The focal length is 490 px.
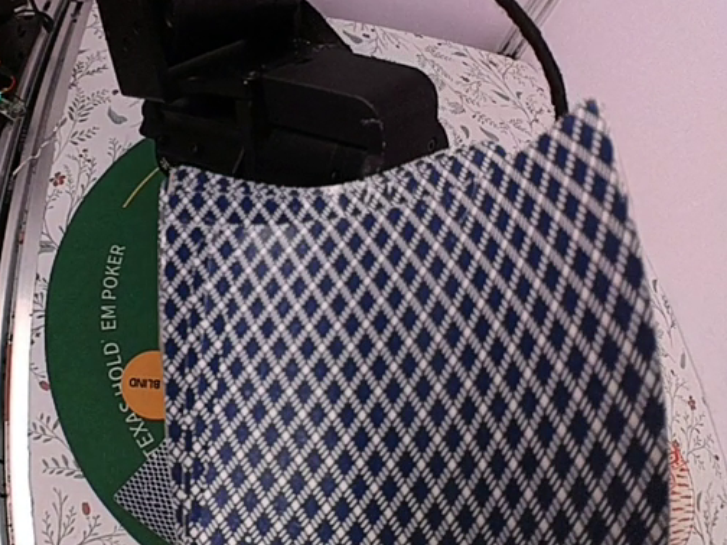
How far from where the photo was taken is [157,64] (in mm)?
151

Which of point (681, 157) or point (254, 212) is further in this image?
point (681, 157)

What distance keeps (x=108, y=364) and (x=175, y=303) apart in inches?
10.79

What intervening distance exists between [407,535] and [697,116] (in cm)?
67.1

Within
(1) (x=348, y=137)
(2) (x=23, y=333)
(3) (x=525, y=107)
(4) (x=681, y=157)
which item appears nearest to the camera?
(1) (x=348, y=137)

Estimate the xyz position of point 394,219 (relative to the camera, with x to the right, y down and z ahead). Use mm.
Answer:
(4, -7, 66)

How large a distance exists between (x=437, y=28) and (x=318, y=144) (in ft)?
2.372

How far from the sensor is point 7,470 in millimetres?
241

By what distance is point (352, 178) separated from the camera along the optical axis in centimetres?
14.8

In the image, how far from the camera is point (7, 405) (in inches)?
10.31

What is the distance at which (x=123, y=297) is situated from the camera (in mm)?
324

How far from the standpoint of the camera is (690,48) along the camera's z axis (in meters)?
0.506

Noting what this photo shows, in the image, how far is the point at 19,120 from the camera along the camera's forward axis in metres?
0.370

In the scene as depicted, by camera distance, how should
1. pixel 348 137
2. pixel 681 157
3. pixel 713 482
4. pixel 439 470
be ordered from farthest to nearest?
pixel 681 157 → pixel 713 482 → pixel 348 137 → pixel 439 470

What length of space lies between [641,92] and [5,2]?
76.0 cm

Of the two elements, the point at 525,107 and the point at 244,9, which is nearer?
the point at 244,9

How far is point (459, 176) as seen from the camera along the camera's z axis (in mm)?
63

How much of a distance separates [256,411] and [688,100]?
0.685m

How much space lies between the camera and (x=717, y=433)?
489 mm

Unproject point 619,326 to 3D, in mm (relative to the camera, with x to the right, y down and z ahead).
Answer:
(27, 5, 46)

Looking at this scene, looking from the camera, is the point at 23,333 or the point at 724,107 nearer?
the point at 23,333

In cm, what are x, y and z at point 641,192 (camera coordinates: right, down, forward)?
(38.9, -11.3, 60.8)

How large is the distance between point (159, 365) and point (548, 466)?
305 mm
